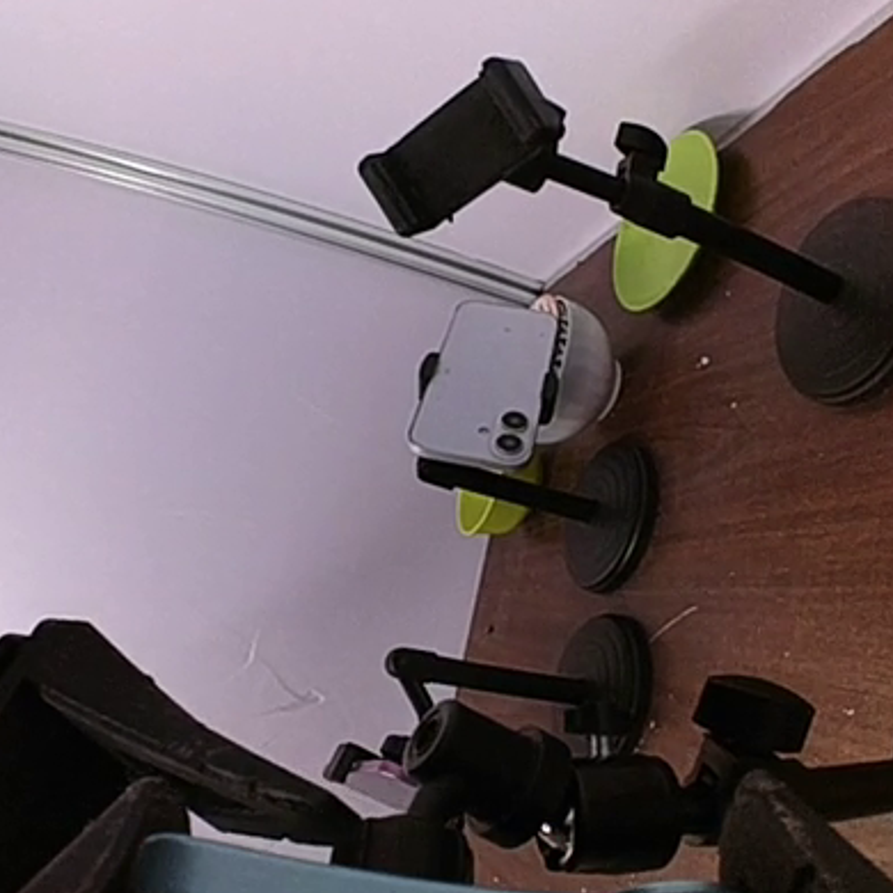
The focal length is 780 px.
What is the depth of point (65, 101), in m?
0.730
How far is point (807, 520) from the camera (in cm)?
36.1
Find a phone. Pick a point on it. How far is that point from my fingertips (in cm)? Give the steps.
Where the fingertips would meet: at (455, 824), depth ≈ 9.2 cm
Phone: at (486, 381), depth ≈ 47.4 cm
Forward = object depth - fingertip depth = 47.4 - 9.2 = 38.2 cm
Right of the fingertips ≈ 2.5 cm
Down from the fingertips ≈ -7.1 cm
Total distance = sqrt(forward^2 + right^2 + down^2) = sqrt(38.2^2 + 2.5^2 + (-7.1)^2) = 38.9 cm
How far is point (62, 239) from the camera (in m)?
0.797
